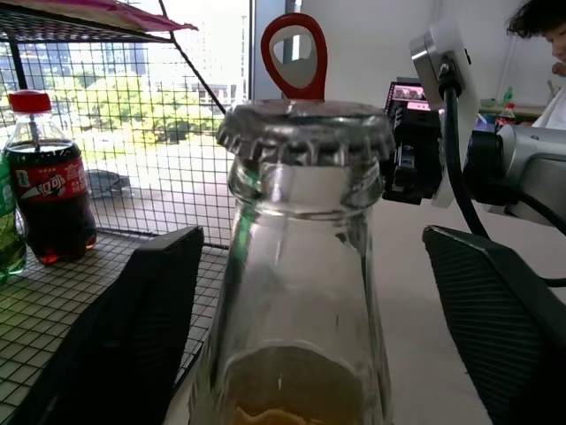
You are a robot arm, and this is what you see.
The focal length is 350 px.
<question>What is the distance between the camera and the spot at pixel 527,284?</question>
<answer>6.4 centimeters.</answer>
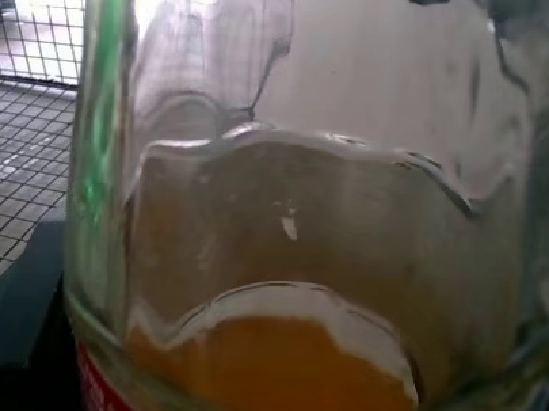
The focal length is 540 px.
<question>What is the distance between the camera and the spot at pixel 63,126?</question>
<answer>31.5 centimeters.</answer>
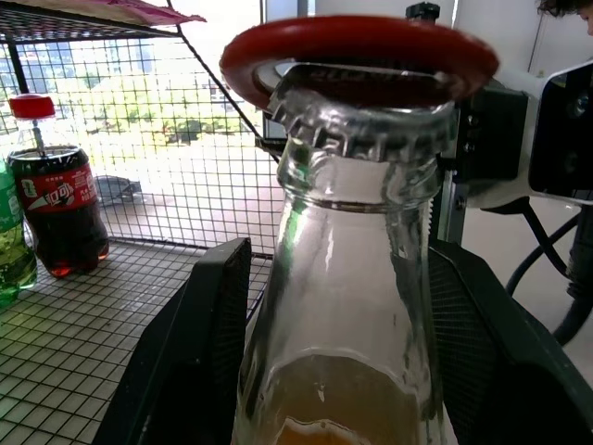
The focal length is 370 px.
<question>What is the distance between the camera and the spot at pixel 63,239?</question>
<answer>32.4 centimeters.</answer>
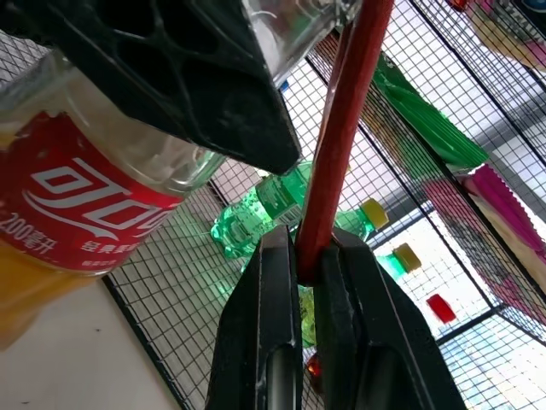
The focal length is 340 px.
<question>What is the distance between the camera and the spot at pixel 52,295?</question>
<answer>11.3 centimeters.</answer>
